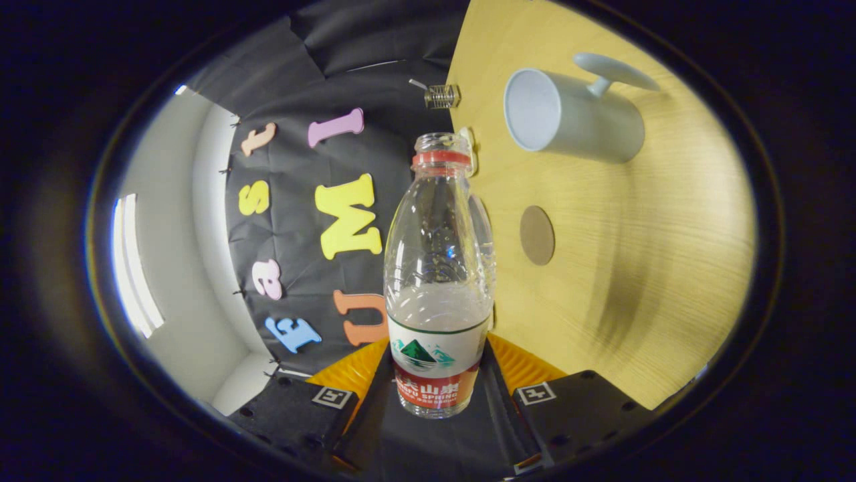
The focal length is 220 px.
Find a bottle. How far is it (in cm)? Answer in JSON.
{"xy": [438, 270], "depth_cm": 9.5}
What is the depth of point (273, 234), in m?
0.889
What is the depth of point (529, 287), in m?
0.400
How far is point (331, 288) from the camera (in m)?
0.912
